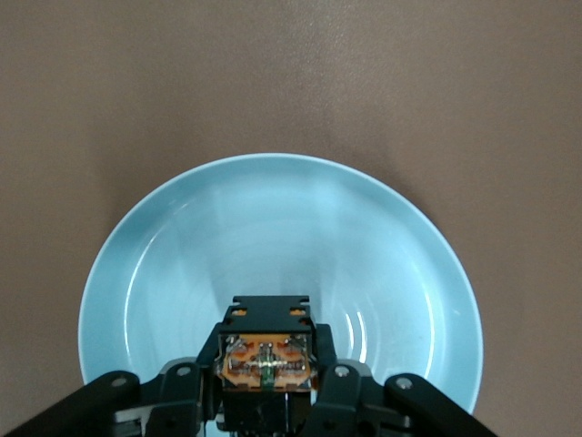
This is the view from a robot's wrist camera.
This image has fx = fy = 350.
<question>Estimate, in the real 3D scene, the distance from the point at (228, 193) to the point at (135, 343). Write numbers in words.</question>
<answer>nine centimetres</answer>
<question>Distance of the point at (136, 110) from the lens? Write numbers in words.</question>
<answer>seventeen centimetres</answer>
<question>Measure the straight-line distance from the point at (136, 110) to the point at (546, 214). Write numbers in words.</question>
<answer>twenty centimetres</answer>
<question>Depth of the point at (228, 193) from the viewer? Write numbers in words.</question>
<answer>sixteen centimetres</answer>
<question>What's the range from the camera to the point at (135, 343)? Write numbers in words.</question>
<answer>eighteen centimetres</answer>
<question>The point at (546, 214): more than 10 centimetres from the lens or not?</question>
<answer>yes</answer>
